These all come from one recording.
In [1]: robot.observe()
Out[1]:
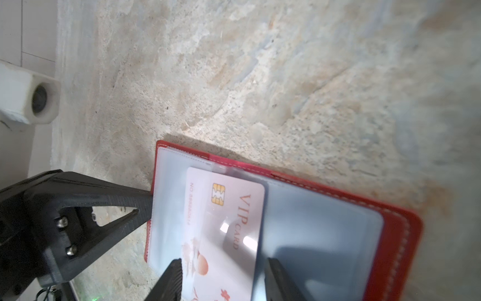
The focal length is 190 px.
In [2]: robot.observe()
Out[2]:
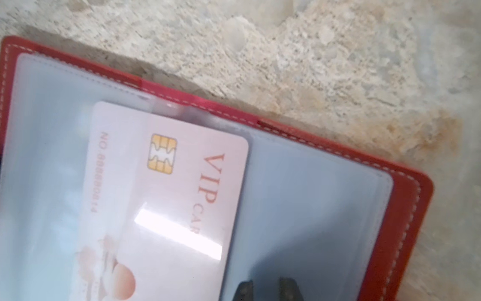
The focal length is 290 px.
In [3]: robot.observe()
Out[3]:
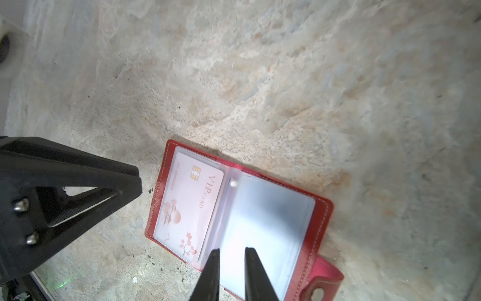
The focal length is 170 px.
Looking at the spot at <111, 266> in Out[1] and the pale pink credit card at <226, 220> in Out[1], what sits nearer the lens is the pale pink credit card at <226, 220> in Out[1].
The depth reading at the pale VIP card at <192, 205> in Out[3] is 16.7 cm.
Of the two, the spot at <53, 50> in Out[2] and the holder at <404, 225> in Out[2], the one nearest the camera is the holder at <404, 225> in Out[2].
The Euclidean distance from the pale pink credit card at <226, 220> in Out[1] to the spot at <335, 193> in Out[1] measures 6.2 cm.
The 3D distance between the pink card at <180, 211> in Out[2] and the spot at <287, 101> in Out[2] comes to 5.3 cm.
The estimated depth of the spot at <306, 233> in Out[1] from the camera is 9.0 cm.
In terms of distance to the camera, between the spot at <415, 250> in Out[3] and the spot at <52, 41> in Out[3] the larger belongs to the spot at <52, 41> in Out[3].
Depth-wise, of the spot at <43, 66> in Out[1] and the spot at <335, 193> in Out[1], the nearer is the spot at <335, 193> in Out[1].
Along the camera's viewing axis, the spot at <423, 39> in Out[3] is 10.8 cm out.
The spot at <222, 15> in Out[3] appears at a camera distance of 16.2 cm.
